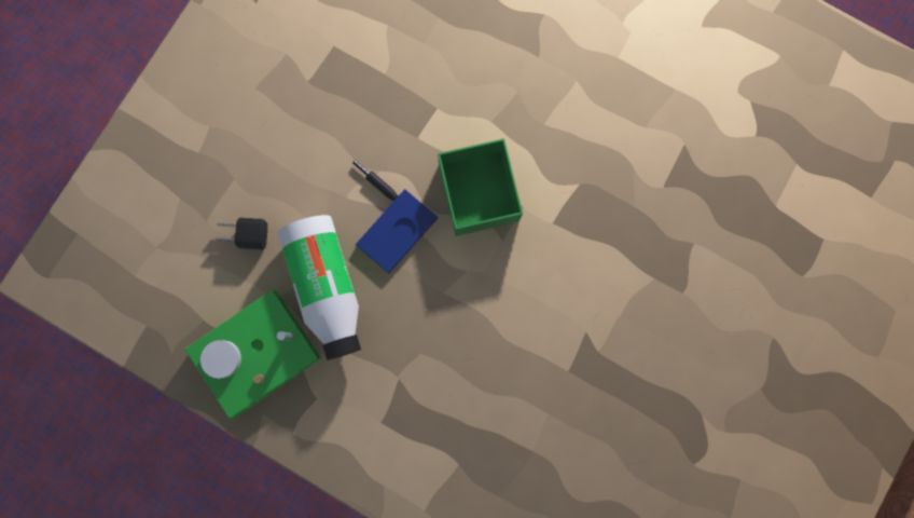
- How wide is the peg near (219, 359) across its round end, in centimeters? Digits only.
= 3.1
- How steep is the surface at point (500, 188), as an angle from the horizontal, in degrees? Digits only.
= 0
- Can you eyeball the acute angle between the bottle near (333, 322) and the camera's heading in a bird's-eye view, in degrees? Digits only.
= 19
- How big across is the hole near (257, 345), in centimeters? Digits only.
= 1.1
